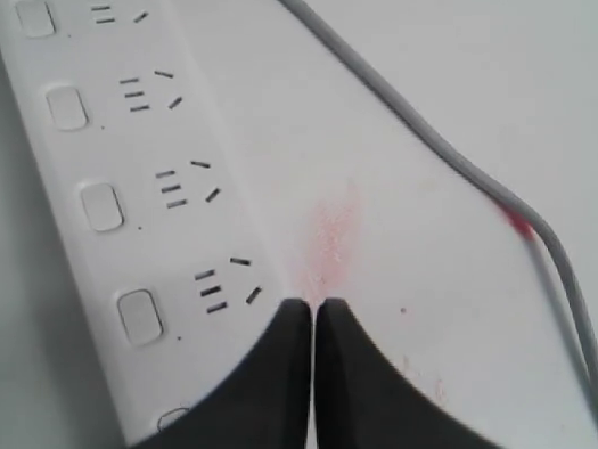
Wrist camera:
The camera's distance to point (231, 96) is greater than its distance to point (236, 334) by 6.9cm.
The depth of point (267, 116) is 27.1cm.
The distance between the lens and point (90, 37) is 22.6cm.
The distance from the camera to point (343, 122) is 28.3cm.
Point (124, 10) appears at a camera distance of 23.5cm.
